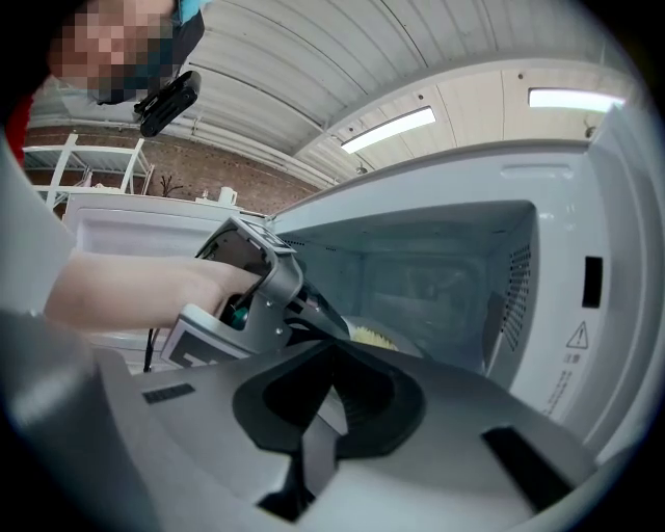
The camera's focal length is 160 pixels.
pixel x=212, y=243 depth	14 cm
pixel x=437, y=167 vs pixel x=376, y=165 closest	pixel x=437, y=167
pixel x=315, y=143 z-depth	183 cm
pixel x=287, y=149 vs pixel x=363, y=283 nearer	pixel x=363, y=283
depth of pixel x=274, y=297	12 cm
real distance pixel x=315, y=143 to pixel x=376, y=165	120 cm
